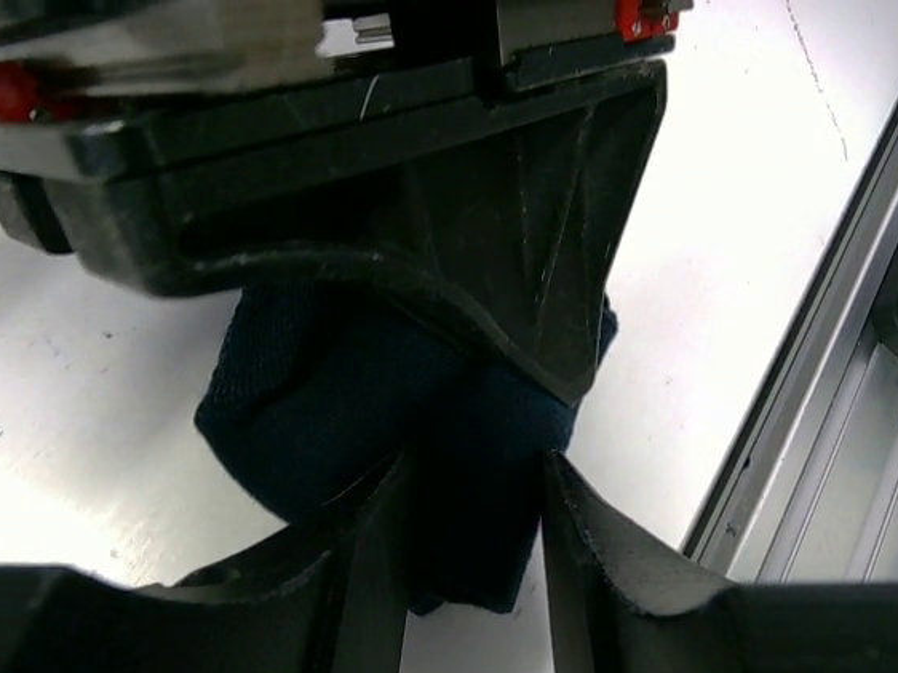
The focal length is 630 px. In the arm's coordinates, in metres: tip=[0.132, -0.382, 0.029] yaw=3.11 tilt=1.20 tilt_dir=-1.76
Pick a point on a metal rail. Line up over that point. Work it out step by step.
Metal rail: pixel (825, 400)
Spot straight below the gripper: (479, 462)
Error right in the image ≈ 0.131 m
Error up in the image ≈ 0.033 m
Image right, in the arm's axes = (cos(yaw), sin(yaw)) = (cos(3.11), sin(3.11)) = (-1.000, 0.032)
Image up, in the arm's axes = (-sin(yaw), cos(yaw)) = (-0.032, -1.000)
Move = error right · image right + error up · image up = 0.131 · (-1.000, 0.032) + 0.033 · (-0.032, -1.000) = (-0.132, -0.029) m
New position = tip + move = (0.132, -0.382) + (-0.132, -0.029) = (0.000, -0.411) m
Length of the move = √((-0.132)² + (-0.029)²) = 0.135 m
Lined up to begin with (within 0.02 m)? 0.135 ≥ 0.02, so no
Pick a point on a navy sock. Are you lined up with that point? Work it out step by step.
Navy sock: pixel (315, 400)
Spot straight below the gripper: (479, 462)
Error right in the image ≈ -0.038 m
Error up in the image ≈ 0.013 m
Image right, in the arm's axes = (cos(yaw), sin(yaw)) = (cos(3.11), sin(3.11)) = (-1.000, 0.032)
Image up, in the arm's axes = (-sin(yaw), cos(yaw)) = (-0.032, -1.000)
Move = error right · image right + error up · image up = -0.038 · (-1.000, 0.032) + 0.013 · (-0.032, -1.000) = (0.038, -0.014) m
New position = tip + move = (0.132, -0.382) + (0.038, -0.014) = (0.170, -0.396) m
Length of the move = √(0.038² + (-0.014)²) = 0.040 m
Lined up (within 0.02 m)? 0.040 ≥ 0.02, so no
